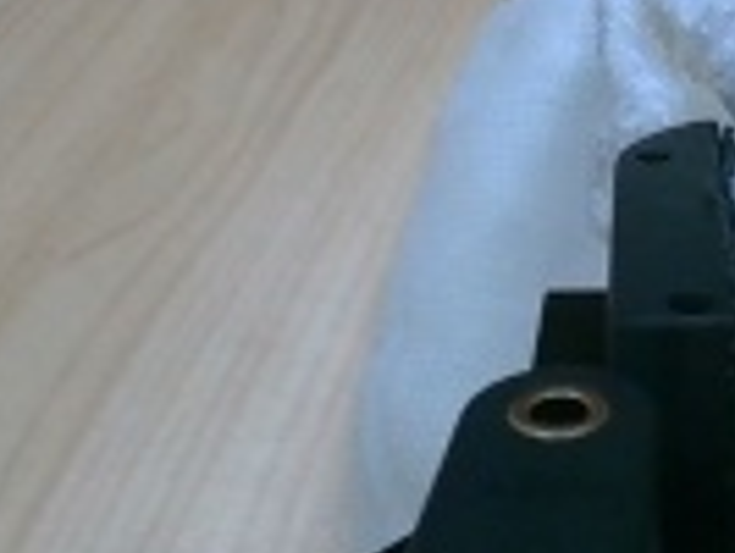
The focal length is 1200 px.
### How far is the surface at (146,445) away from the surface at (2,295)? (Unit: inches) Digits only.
1.8

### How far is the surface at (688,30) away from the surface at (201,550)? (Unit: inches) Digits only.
5.5

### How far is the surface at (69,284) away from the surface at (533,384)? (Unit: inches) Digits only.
7.1

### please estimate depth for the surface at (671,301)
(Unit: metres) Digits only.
0.077

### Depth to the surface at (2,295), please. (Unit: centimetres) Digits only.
24.6

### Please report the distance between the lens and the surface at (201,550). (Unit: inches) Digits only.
8.2

